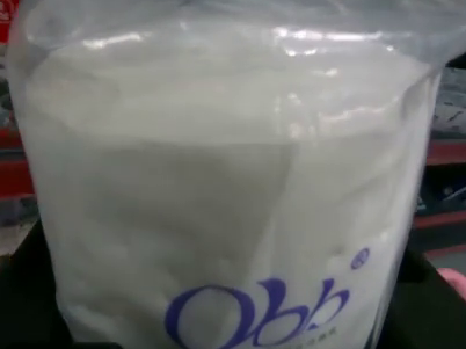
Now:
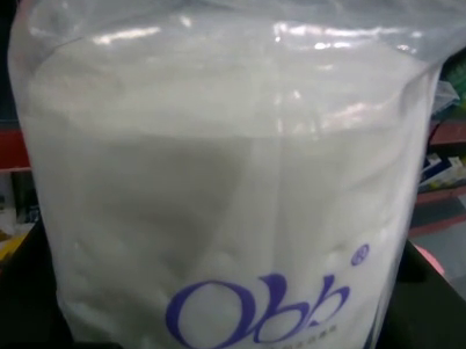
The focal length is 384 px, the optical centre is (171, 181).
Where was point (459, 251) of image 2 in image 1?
out of view
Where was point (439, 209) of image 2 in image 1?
out of view
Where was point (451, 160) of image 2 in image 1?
out of view
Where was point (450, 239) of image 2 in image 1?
out of view
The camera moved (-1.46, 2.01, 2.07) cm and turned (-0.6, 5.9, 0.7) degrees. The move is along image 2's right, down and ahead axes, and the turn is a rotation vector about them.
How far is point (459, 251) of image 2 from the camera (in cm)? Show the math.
In image 1: out of view, so can't triangulate
Depth by eye ≈ 200.4 cm
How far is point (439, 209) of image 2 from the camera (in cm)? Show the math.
In image 1: out of view, so can't triangulate
Depth by eye ≈ 184.8 cm
